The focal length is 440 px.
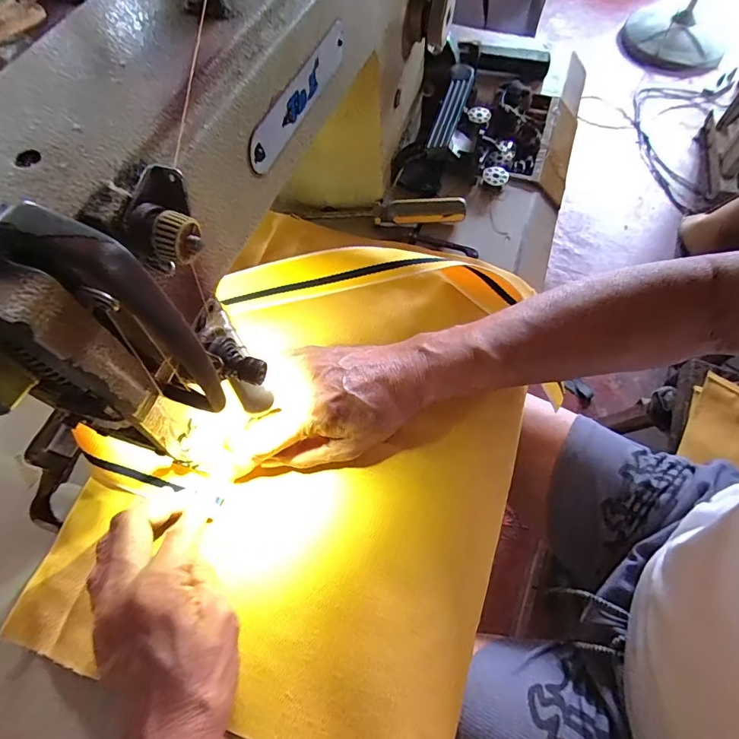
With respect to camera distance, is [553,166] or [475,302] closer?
[475,302]

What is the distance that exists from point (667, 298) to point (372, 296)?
0.704 ft

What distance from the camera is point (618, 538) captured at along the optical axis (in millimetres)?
449

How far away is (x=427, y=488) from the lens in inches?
12.31

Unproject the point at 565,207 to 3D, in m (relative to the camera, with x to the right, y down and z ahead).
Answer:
(0.669, -0.555, 1.492)

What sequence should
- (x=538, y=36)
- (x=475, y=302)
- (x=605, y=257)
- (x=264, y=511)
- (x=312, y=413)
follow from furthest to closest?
(x=538, y=36), (x=605, y=257), (x=475, y=302), (x=264, y=511), (x=312, y=413)

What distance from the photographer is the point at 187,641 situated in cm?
20.9

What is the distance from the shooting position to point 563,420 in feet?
1.669

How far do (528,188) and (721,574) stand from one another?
14.02 inches

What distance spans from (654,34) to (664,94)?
1.073ft

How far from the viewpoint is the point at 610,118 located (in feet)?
5.566

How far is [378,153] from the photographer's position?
0.375 m

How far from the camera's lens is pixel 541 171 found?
0.446 metres

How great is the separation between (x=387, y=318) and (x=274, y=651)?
24.6 cm

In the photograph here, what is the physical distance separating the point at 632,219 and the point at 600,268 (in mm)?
268

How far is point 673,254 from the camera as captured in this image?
1.482 meters

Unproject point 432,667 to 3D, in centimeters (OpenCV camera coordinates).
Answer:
(3.8, 17.8, 26.2)

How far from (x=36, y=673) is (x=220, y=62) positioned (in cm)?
33.7

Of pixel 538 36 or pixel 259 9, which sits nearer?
pixel 259 9

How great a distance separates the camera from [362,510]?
0.299m

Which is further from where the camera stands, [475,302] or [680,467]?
[680,467]

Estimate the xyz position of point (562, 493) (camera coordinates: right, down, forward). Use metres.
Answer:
(0.213, 0.137, 0.481)

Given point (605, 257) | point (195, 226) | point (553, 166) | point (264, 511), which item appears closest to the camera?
point (195, 226)
